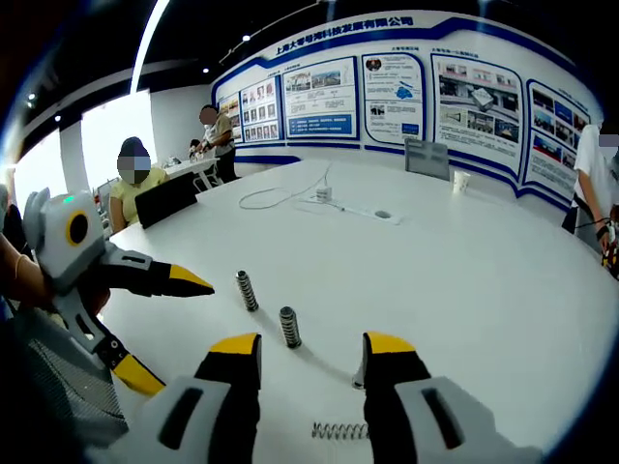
Input: what depth is the surface at <410, 312> at
(Unit: cm) Number only.
Output: 22.1
Input: Figure out whether the surface at <293, 250> or the surface at <183, 115> is nearer the camera.
Output: surface at <293, 250>
Input: Distance between the surface at <293, 250> and the surface at <449, 106> please
(Unit: cm) Number only.
Output: 204.3
Input: Quick one: depth of the surface at <170, 135>, in cm? Number only.
Output: 321.3
